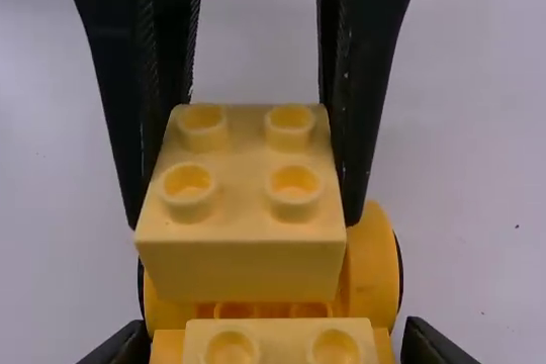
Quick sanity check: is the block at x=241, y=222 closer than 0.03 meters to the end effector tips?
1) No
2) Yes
1
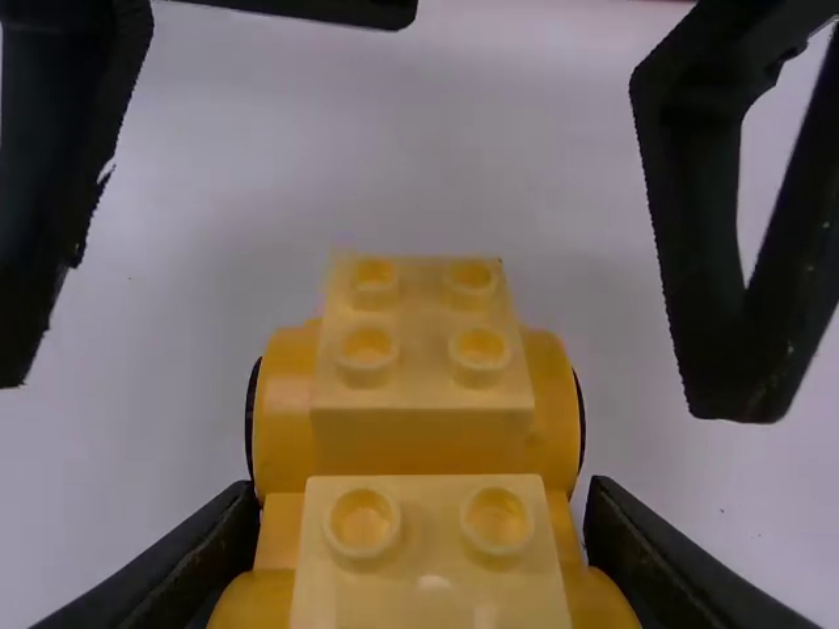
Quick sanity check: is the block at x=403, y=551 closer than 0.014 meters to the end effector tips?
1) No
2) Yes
1
